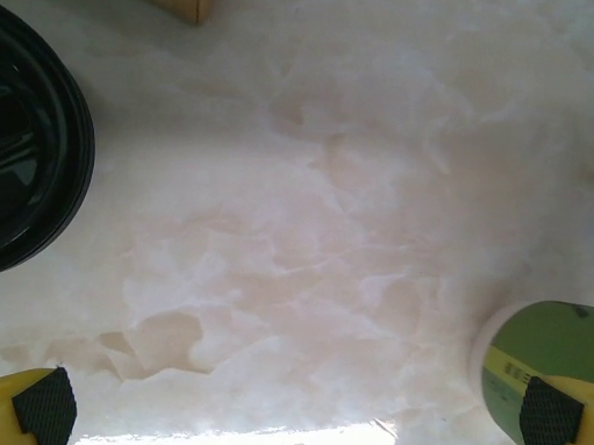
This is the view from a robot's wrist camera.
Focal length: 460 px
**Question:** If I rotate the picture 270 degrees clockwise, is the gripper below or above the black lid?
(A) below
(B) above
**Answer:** (B) above

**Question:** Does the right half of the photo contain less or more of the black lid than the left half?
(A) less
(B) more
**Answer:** (A) less

